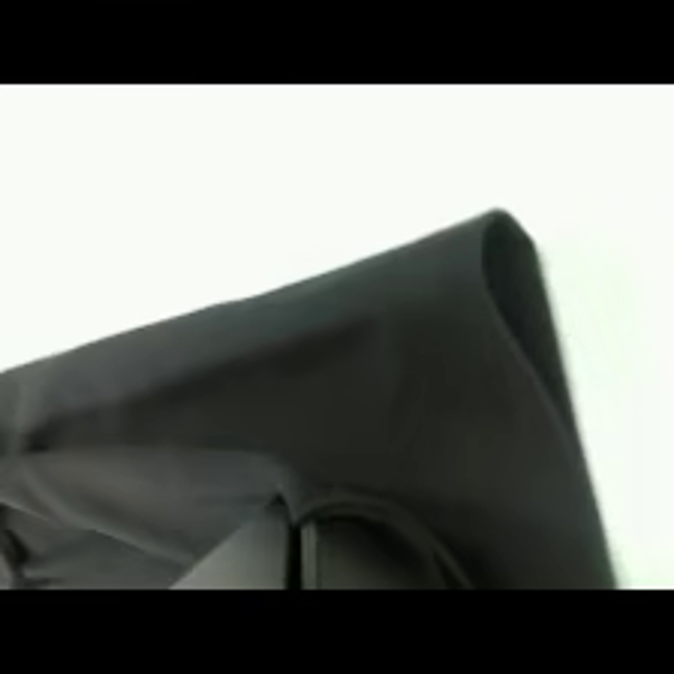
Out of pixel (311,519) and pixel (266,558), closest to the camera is pixel (266,558).
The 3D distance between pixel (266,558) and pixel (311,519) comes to 0.030 m.
